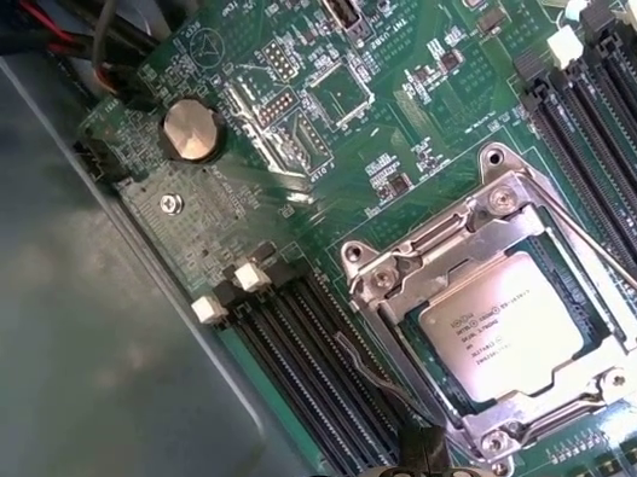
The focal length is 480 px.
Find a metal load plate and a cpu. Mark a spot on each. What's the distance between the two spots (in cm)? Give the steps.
Metal load plate: at (482, 260), depth ~ 15.1 cm
Cpu: at (513, 327), depth ~ 15.4 cm
Gap in the image plane ~ 2.4 cm
Depth gap = 15.4 - 15.1 = 0.3 cm
Distance = sqrt(gap in the image plane**2 + depth gap**2) = sqrt(2.4**2 + 0.3**2) = 2.4 cm
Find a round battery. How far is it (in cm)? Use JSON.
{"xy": [192, 129], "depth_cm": 16.1}
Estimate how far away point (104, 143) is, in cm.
17.3
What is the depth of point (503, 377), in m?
0.158
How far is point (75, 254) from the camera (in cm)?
14.7
